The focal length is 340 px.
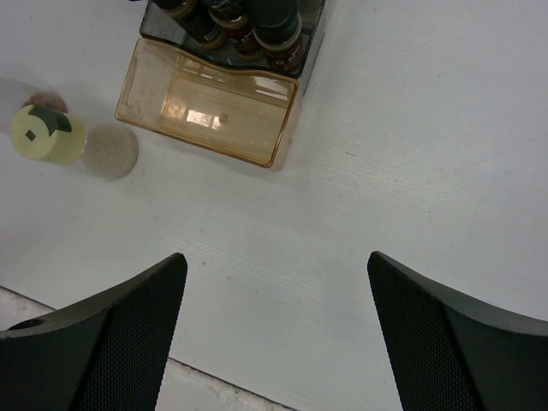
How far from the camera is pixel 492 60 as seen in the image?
1.044 ft

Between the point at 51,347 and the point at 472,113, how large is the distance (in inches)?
14.36

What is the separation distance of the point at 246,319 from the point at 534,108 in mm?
350

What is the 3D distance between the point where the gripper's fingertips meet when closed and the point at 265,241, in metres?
0.21

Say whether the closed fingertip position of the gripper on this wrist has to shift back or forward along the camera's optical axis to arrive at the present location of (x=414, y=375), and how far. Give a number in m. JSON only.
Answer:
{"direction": "back", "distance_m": 0.050}

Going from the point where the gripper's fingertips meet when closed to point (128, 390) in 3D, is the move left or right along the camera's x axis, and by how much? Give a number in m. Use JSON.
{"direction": "left", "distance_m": 0.042}

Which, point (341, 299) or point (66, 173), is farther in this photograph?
point (66, 173)

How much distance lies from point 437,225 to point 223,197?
219mm

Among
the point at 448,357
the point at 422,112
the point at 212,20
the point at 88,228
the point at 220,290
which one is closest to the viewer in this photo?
the point at 448,357

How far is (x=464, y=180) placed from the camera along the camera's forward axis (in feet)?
1.06

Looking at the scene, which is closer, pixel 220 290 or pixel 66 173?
pixel 220 290

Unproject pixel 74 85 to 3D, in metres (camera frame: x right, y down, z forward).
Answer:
(-0.244, -0.149, 0.394)

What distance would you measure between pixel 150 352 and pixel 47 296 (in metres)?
0.38

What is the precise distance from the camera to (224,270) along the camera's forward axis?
1.187 ft

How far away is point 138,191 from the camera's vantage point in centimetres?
38.0

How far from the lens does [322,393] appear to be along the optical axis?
34.4cm

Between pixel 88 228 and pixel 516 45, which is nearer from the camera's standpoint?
pixel 516 45

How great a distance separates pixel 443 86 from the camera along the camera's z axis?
1.069 feet

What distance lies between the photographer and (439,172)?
12.85 inches

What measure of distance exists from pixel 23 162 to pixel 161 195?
18.8 cm

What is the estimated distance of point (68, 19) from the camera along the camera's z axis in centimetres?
39.6

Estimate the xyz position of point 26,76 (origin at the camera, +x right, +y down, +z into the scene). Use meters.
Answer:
(-0.310, -0.164, 0.405)

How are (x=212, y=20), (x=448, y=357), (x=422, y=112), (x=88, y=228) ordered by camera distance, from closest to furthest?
1. (x=448, y=357)
2. (x=212, y=20)
3. (x=422, y=112)
4. (x=88, y=228)

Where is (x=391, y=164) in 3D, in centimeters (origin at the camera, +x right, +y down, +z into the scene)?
(11.0, -4.6, 33.4)

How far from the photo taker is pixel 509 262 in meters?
0.32

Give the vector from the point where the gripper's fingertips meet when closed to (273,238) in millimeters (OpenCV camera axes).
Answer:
(-6, 11, 204)

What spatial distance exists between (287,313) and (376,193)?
153mm
